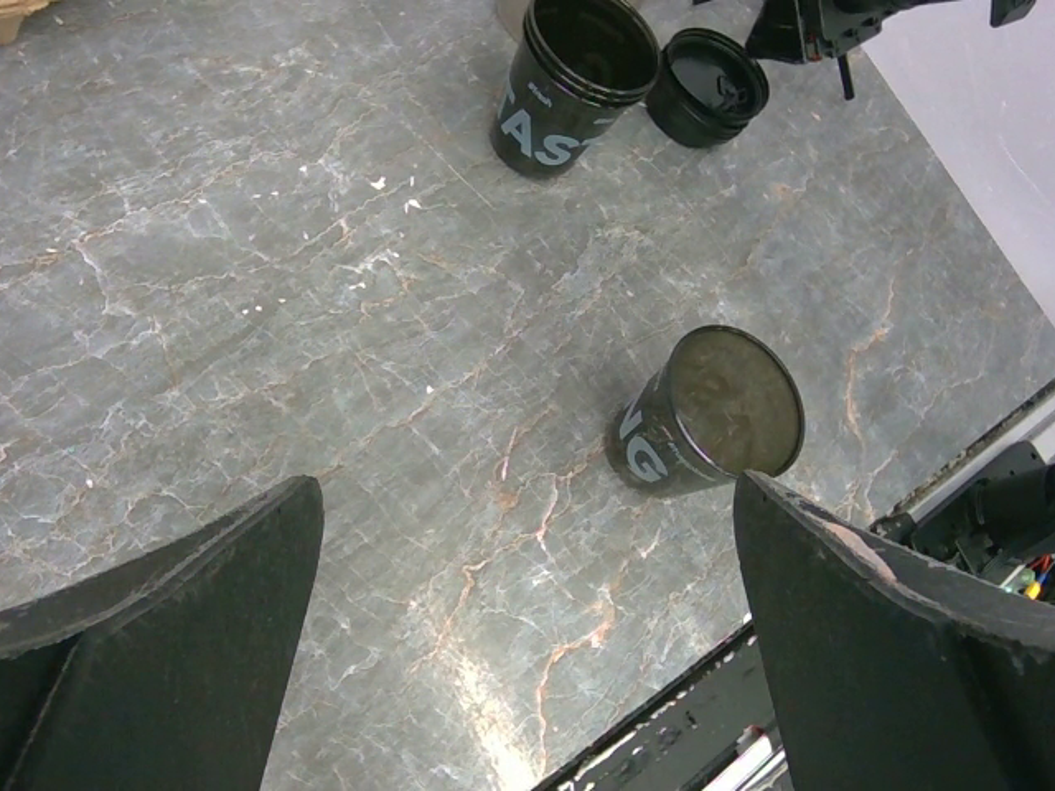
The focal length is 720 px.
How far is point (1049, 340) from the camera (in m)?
0.699
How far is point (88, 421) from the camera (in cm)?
33.7
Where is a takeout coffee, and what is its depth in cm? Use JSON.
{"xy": [706, 412], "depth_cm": 36.5}
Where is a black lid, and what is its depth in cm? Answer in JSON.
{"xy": [709, 88], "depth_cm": 56.6}
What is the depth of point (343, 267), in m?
0.420
